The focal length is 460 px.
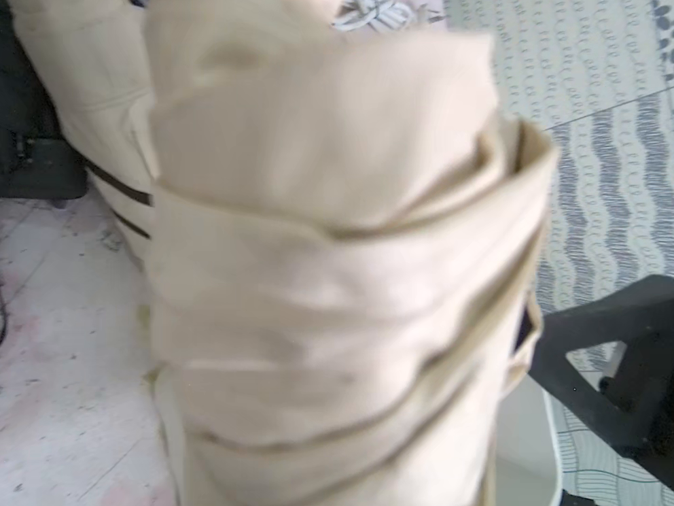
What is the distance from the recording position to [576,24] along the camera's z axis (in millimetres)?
695

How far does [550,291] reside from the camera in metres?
0.726

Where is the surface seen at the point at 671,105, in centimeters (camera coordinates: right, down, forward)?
(45.0, -18.4, 62.2)

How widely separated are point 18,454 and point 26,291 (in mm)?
75

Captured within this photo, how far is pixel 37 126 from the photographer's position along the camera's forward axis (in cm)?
21.6

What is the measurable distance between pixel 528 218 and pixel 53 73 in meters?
0.201

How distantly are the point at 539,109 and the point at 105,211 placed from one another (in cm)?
67.4

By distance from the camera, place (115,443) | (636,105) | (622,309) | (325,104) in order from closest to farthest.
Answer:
(325,104) < (622,309) < (115,443) < (636,105)

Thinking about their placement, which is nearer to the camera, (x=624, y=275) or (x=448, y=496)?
(x=448, y=496)

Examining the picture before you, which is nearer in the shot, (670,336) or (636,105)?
(670,336)

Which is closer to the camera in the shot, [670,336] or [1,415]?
[670,336]

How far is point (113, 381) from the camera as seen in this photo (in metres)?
0.258

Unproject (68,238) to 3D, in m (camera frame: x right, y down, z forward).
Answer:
(-0.149, -0.007, 0.254)

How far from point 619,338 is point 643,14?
0.676 meters

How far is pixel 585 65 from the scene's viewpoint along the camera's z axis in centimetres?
68.7

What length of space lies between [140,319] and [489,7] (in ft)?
2.474

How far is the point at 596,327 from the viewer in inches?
5.82

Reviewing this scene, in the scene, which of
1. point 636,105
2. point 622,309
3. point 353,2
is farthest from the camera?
point 636,105

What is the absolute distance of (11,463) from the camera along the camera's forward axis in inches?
8.52

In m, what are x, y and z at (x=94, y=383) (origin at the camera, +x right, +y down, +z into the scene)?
(-0.134, 0.068, 0.251)

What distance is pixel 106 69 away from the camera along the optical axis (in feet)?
0.616

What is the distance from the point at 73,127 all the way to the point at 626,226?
69.8 cm

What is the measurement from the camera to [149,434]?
0.882 feet
